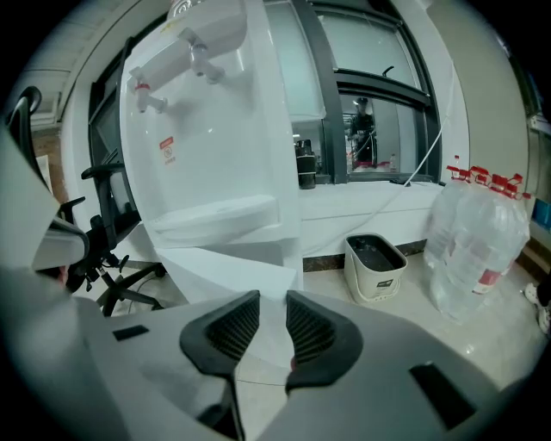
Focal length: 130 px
- Which one's further back, the spot at (x=312, y=116) or the spot at (x=181, y=158)?
- the spot at (x=312, y=116)
- Would the spot at (x=184, y=223) be more than 8 centimetres from the camera in this shot? (yes/no)
- yes
- Depth to the spot at (x=246, y=115), please.
- 13.7 centimetres
- Judging from the image, how far is the spot at (x=184, y=223) from the spot at (x=287, y=133)?
- 16.2 centimetres
- Of the spot at (x=287, y=133) and the spot at (x=173, y=172), which is a longer way from the camera?
- the spot at (x=173, y=172)
- What's the range from the camera to the spot at (x=251, y=158)?
- 15.8 centimetres
